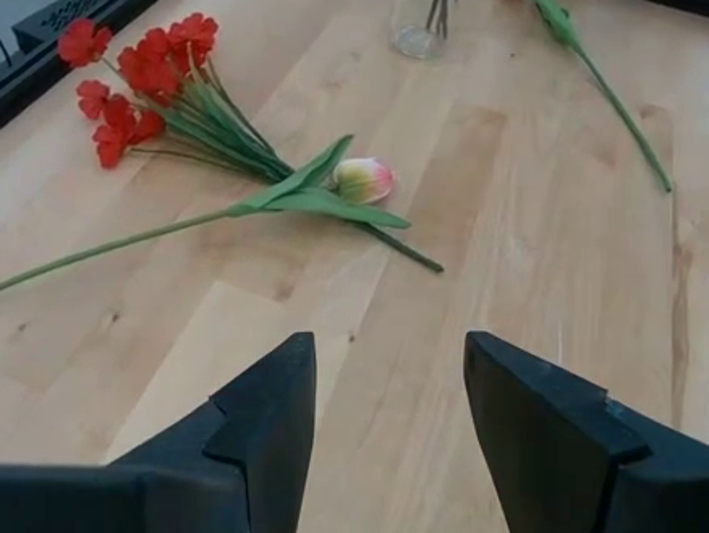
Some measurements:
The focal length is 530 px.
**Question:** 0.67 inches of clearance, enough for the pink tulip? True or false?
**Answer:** False.

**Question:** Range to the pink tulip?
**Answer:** 13.8 inches.

